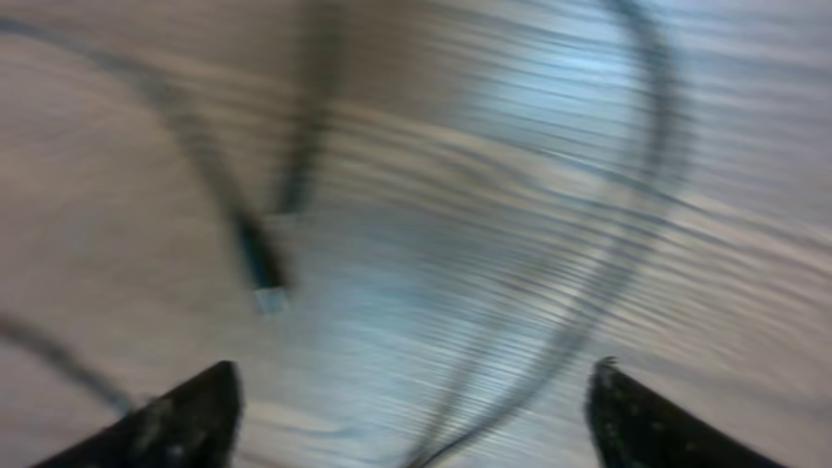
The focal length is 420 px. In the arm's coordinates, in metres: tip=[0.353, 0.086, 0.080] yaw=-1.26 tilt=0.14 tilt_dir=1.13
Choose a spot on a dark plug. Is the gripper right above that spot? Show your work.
Dark plug: pixel (267, 272)
Where the gripper would land: (436, 241)
Offset right in the picture ≈ -0.076 m
Offset up in the picture ≈ -0.018 m
Picture right, in the arm's axes = (cos(yaw), sin(yaw)) = (cos(-1.26), sin(-1.26)) = (0.306, -0.952)
Picture up, in the arm's axes = (-sin(yaw), cos(yaw)) = (0.952, 0.306)
Move = offset right * picture right + offset up * picture up = -0.076 * (0.306, -0.952) + (-0.018) * (0.952, 0.306) = (-0.040, 0.067) m
Goal = tip + move = (0.353, 0.086) + (-0.040, 0.067) = (0.313, 0.153) m
Length of the move = sqrt((-0.040)^2 + 0.067^2) = 0.078 m
Lined up (within 0.02 m)? 0.078 >= 0.02, so no
